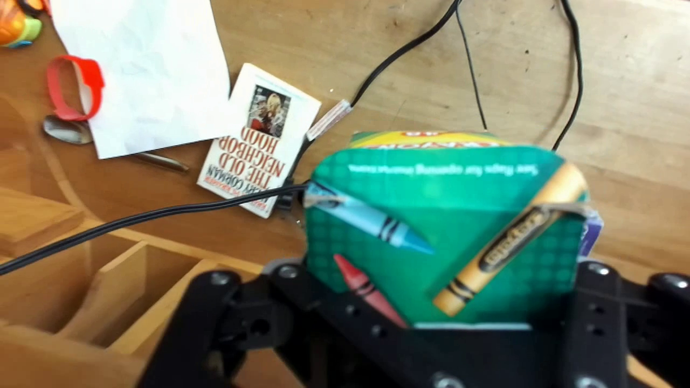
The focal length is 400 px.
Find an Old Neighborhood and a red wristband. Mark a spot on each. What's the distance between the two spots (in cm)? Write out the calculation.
Old Neighborhood: pixel (261, 143), depth ≈ 51.4 cm
Red wristband: pixel (93, 81), depth ≈ 51.3 cm
Offset in the image plane ≈ 23.1 cm
Depth offset = 51.4 - 51.3 = 0.1 cm
Straight-line distance = √(offset in the image plane² + depth offset²) = √(23.1² + 0.1²) = 23.1 cm
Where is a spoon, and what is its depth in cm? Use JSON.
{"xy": [65, 130], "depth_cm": 54.7}
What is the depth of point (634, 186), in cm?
48.8
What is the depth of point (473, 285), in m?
0.107
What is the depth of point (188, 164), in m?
0.557
